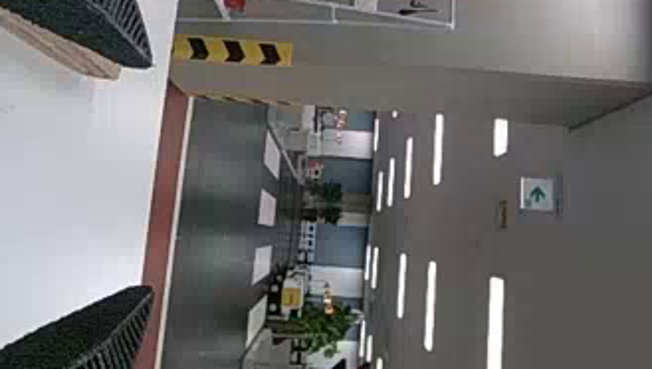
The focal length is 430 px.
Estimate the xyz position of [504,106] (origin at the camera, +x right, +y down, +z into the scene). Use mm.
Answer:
(1122, -494, 2695)

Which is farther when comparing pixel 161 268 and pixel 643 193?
pixel 161 268

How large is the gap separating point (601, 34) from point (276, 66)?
67.88 inches

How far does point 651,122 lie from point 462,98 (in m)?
0.969

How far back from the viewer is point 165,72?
0.615 m

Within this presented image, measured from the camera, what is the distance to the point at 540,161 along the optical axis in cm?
342.4

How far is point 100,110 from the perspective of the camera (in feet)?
1.491

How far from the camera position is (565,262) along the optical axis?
297.3 cm

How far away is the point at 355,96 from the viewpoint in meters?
2.726

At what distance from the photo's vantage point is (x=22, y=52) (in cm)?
33.2

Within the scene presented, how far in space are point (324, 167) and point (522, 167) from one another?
7.918 m

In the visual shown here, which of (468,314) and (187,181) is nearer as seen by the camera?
(187,181)

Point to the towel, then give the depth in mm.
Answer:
[62, 52], 357 mm

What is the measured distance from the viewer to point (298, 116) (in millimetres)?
7154

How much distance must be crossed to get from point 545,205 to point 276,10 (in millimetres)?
2260

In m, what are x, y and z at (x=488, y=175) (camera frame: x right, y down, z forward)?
(1.708, -0.096, 4.525)

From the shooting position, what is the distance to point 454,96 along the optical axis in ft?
8.507

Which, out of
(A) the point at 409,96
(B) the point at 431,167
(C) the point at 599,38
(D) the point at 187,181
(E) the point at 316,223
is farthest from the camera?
(E) the point at 316,223
